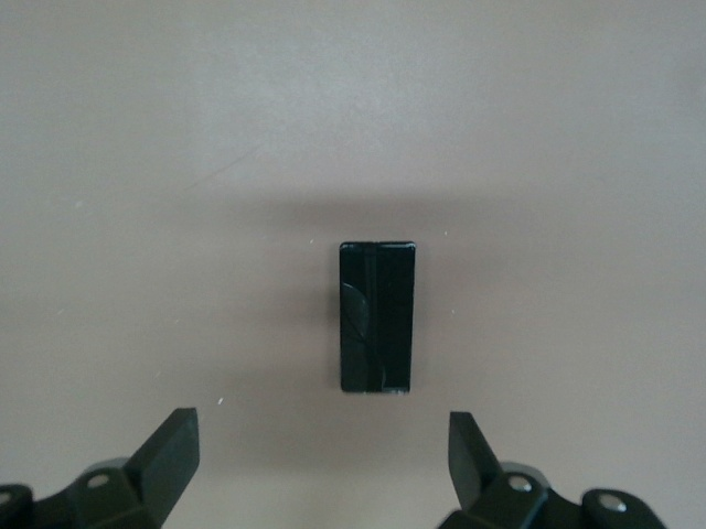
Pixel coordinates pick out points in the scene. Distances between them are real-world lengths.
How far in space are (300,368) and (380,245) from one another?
0.499 feet

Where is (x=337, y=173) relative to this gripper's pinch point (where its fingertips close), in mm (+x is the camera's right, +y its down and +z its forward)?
(-6, -143, 219)

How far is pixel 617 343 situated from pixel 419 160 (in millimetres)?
280

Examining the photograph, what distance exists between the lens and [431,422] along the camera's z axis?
455 mm

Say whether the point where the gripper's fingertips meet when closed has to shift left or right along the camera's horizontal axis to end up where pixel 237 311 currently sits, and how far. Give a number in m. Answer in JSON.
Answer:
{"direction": "left", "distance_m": 0.104}

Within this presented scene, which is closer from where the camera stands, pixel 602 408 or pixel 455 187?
pixel 455 187

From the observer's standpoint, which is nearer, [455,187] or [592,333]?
[455,187]

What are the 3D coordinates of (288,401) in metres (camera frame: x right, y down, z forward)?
(-0.070, 0.141, 0.444)

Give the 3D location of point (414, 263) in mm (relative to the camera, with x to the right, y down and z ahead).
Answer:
(54, -2, 396)

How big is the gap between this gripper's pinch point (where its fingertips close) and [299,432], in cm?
31.7

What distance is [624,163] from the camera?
15.25 inches

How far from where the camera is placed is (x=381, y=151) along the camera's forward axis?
0.379m

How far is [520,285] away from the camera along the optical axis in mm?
416

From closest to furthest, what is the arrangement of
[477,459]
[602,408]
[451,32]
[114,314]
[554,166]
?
[477,459] < [451,32] < [554,166] < [114,314] < [602,408]

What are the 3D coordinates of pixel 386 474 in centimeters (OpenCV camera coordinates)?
(3.4, 23.1, 47.1)

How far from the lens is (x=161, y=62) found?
354 mm

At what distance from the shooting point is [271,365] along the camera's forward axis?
43.2cm

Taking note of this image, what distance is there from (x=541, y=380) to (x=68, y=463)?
512mm

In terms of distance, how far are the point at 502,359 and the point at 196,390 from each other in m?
0.316

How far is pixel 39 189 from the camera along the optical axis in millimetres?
378

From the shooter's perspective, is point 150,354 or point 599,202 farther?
point 150,354

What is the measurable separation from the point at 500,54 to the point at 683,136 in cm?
18.6

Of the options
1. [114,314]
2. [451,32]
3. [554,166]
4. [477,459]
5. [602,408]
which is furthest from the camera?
[602,408]

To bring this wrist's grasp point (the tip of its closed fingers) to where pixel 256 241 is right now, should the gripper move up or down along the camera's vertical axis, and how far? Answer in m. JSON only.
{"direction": "up", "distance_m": 0.082}

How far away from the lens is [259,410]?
446 millimetres

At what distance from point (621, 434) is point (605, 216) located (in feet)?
0.817

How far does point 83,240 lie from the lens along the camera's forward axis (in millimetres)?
392
